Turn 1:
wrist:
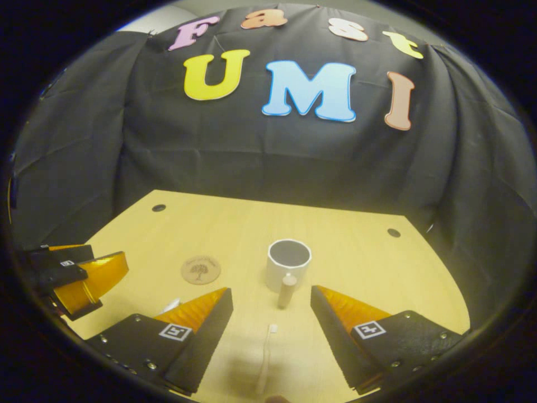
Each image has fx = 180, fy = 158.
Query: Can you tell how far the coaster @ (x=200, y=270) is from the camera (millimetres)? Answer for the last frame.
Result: 334 mm
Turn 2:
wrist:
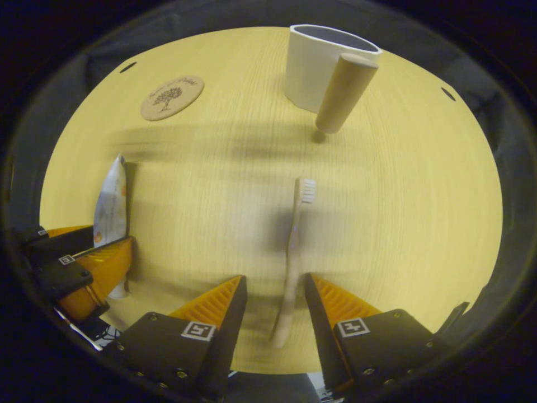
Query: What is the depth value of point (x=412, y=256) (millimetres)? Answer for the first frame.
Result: 360 mm
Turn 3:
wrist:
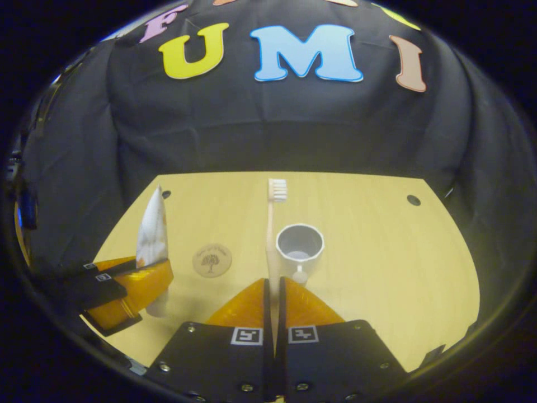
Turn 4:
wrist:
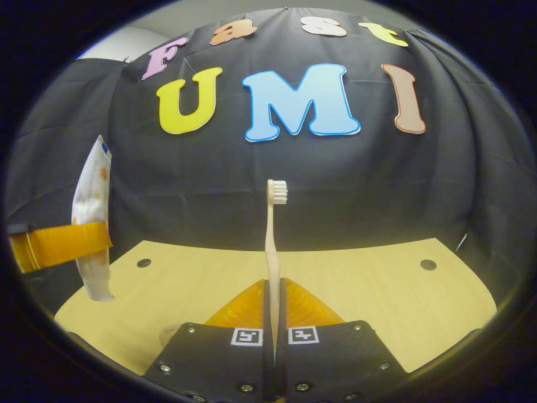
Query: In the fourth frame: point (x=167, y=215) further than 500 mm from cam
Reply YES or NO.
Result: YES
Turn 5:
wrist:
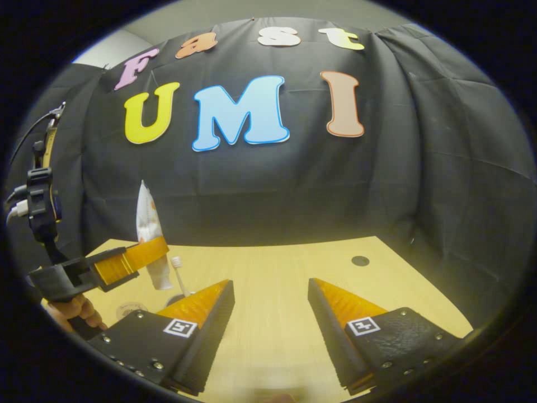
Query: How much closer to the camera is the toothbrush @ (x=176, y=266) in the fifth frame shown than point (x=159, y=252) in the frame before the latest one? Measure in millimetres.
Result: 235 mm
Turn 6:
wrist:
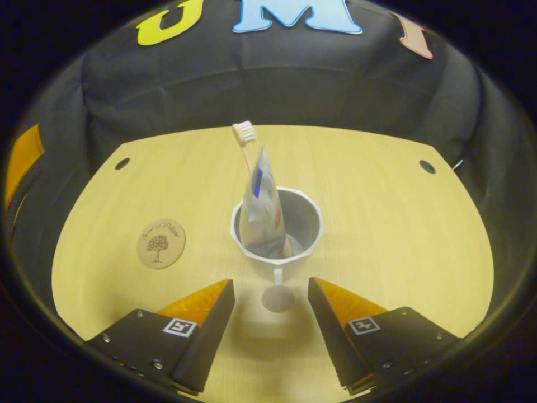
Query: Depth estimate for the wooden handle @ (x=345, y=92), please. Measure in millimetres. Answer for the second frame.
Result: 77 mm
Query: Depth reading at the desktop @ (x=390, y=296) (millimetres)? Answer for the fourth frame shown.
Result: 243 mm
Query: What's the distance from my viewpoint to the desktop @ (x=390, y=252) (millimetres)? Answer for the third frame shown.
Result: 307 mm
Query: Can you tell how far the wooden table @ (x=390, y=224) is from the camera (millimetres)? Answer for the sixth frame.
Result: 222 mm
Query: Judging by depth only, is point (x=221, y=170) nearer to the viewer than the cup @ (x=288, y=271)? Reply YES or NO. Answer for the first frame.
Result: NO
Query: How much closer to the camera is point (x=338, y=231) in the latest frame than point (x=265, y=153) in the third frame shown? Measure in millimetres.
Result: 410 mm
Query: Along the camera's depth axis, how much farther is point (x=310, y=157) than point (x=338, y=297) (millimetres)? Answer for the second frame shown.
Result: 50 mm
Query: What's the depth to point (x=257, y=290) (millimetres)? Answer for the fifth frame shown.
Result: 335 mm
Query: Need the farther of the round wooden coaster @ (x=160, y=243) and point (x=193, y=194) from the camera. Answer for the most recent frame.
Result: Point (x=193, y=194)
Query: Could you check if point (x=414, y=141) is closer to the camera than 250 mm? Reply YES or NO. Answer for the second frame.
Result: YES
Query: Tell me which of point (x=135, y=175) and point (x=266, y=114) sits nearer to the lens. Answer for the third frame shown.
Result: Point (x=266, y=114)
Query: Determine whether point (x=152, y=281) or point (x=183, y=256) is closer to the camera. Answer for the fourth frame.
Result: Point (x=152, y=281)
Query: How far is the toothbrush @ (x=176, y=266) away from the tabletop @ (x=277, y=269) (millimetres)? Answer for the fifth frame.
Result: 249 mm
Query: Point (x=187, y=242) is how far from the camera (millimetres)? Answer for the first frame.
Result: 412 mm
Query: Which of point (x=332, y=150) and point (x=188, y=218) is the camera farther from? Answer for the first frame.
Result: Point (x=332, y=150)
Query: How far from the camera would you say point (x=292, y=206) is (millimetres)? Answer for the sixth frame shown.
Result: 173 mm
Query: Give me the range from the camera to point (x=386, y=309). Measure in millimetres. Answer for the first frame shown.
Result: 232 mm
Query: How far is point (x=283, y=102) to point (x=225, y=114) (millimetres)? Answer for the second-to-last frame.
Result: 197 mm
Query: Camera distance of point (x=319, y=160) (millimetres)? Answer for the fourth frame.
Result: 481 mm
